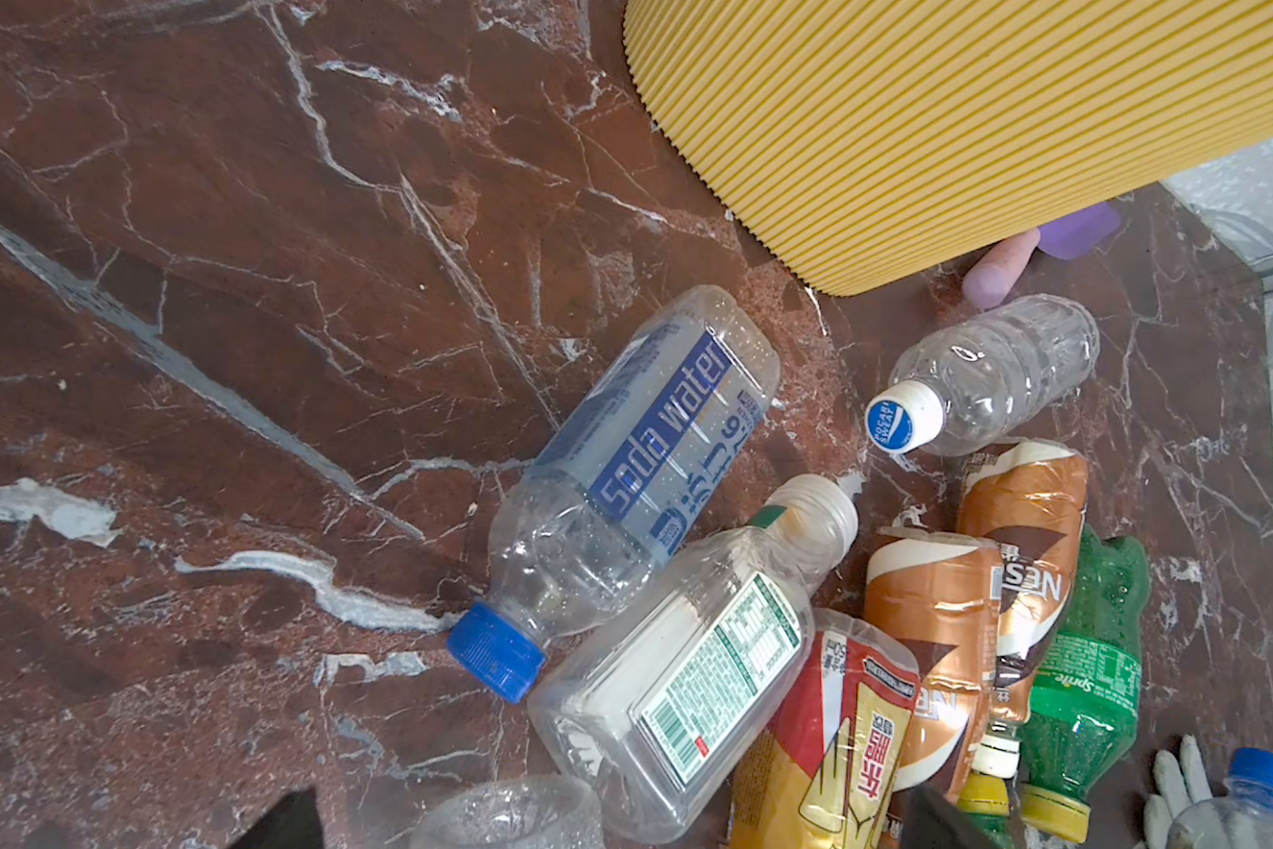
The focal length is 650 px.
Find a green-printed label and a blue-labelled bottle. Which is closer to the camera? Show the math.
Green-printed label: at (1096, 669), depth ≈ 34.4 cm
Blue-labelled bottle: at (604, 505), depth ≈ 22.1 cm
Compare the depths: 22.1 < 34.4
Closer: blue-labelled bottle
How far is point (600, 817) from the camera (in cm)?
21.2
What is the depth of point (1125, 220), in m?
0.552
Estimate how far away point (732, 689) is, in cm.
22.2
